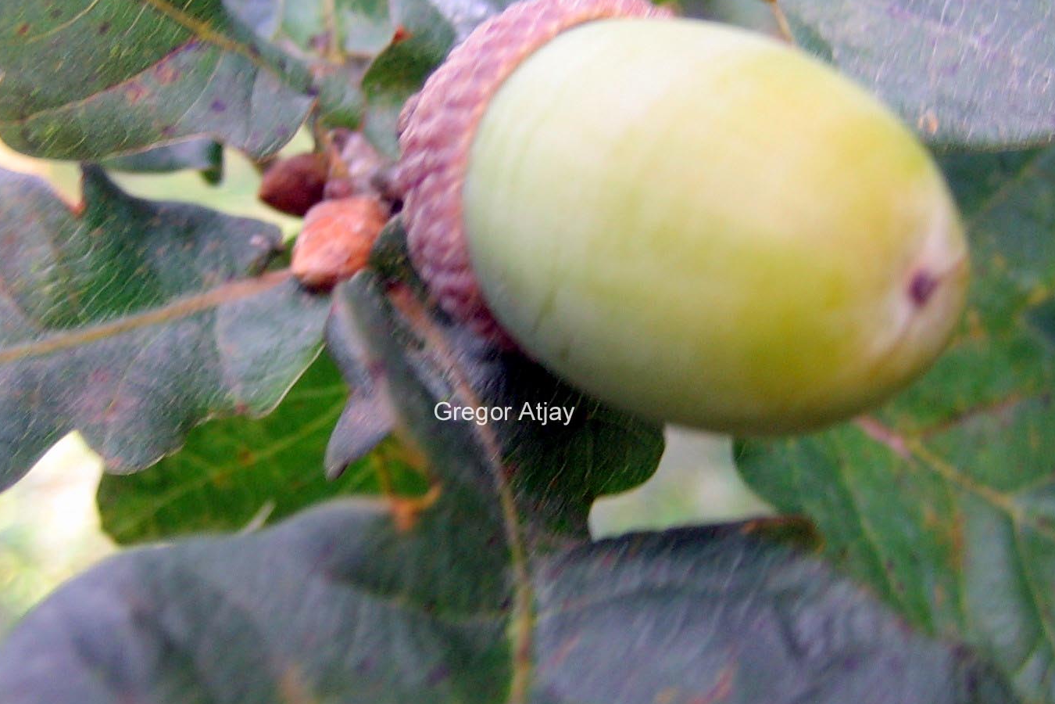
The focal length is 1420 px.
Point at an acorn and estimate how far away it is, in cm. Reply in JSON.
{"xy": [681, 216], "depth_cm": 5.6}
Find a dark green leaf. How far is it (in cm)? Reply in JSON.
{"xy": [1054, 517], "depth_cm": 9.2}
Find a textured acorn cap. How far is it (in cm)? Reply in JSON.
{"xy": [455, 132], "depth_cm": 6.9}
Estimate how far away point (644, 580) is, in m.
0.064
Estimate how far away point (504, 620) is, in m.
0.062
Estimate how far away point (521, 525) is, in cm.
6.5
